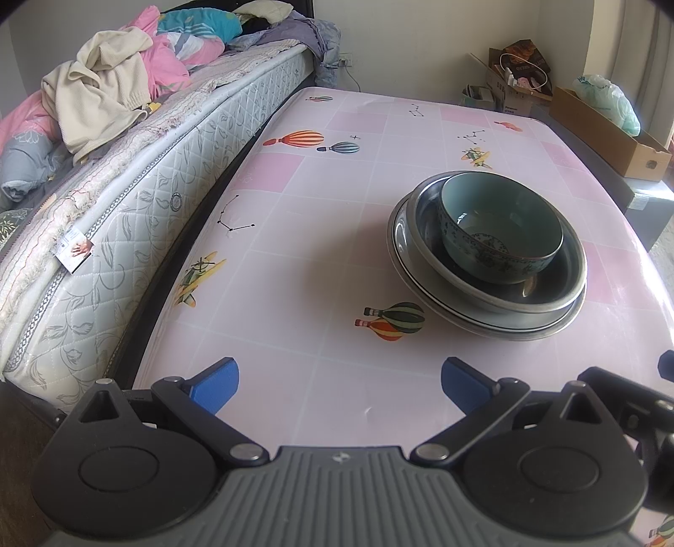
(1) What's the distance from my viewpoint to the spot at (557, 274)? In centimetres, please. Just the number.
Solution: 22.6
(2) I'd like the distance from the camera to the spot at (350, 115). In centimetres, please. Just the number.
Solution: 53.3
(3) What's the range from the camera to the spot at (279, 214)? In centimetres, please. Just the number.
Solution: 34.9
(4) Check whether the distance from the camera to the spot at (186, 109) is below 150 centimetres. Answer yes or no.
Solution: yes
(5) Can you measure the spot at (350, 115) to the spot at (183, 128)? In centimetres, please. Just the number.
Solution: 38.4
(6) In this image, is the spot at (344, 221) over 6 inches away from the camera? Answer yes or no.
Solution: yes
